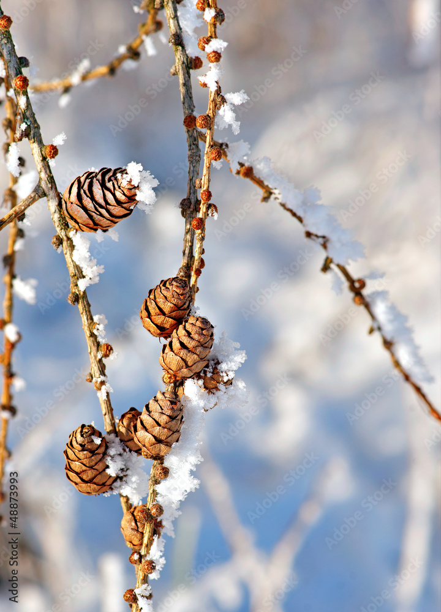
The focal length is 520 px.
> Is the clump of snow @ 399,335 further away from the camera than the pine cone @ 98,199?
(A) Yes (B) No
(A) Yes
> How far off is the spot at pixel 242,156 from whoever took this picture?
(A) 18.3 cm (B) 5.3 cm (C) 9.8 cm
(A) 18.3 cm
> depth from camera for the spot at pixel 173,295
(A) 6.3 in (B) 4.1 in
(A) 6.3 in
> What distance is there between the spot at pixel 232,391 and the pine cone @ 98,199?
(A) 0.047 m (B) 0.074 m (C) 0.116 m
(B) 0.074 m
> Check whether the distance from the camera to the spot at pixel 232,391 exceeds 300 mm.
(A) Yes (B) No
(B) No
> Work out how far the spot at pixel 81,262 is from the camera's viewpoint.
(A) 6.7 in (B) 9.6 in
(A) 6.7 in
